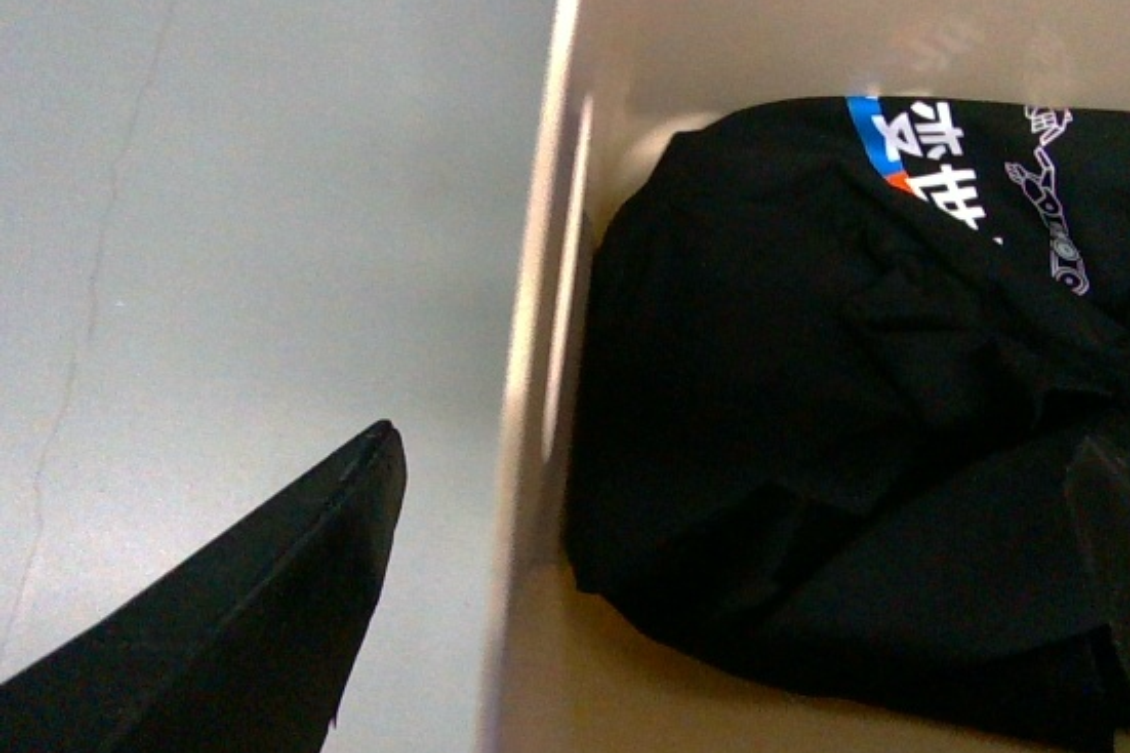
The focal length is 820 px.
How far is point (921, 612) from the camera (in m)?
0.26
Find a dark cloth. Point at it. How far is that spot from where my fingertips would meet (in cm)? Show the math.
Where the fingertips would meet: at (735, 454), depth ≈ 10.2 cm
Dark cloth: at (868, 329), depth ≈ 30.0 cm
Ahead = object depth - fingertip depth = 30.0 - 10.2 = 19.8 cm
Right of the fingertips ≈ 6.9 cm
Down from the fingertips ≈ -1.0 cm
Distance = sqrt(ahead^2 + right^2 + down^2) = sqrt(19.8^2 + 6.9^2 + (-1.0)^2) = 21.0 cm
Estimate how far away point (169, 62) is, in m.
0.35
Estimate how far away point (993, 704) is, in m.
0.26
